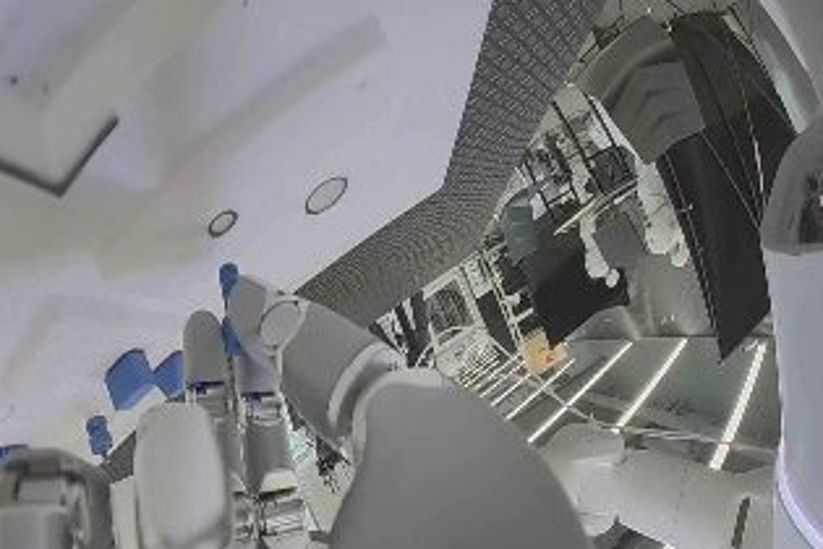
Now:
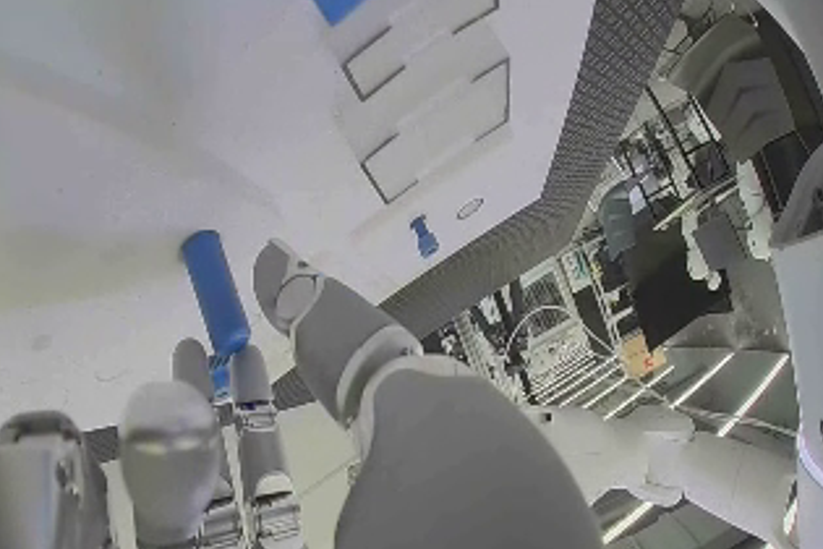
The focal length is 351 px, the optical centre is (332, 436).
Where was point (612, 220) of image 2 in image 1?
[514, 228]
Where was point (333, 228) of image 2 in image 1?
[56, 268]
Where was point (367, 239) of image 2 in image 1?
[143, 272]
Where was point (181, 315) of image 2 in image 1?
out of view
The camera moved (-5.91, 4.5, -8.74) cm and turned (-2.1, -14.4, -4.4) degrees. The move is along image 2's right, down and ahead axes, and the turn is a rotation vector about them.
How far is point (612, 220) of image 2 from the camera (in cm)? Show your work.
Same point in image 1: (514, 228)
Lens distortion: too large to triangulate
Estimated depth ~ 144.8 cm
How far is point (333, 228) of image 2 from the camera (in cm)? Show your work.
Same point in image 1: (56, 268)
Lens distortion: too large to triangulate
Estimated depth ~ 18.9 cm
